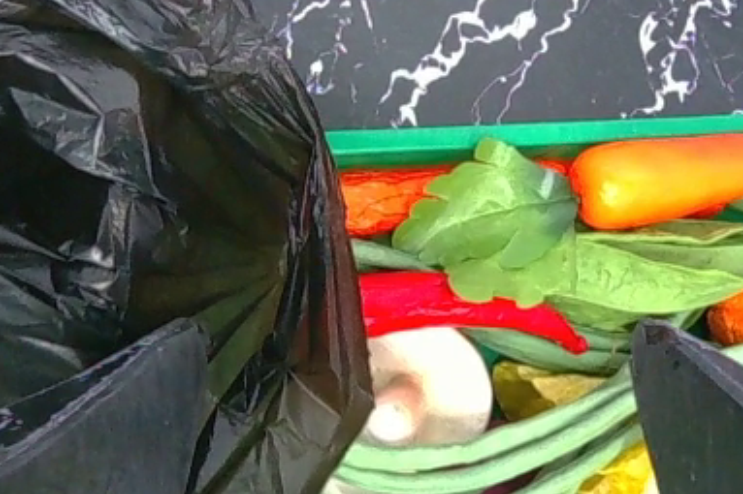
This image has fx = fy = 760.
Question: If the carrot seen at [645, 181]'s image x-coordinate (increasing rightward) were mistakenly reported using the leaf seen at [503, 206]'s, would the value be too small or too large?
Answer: Too small

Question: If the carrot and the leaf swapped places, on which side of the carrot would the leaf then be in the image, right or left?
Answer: Right

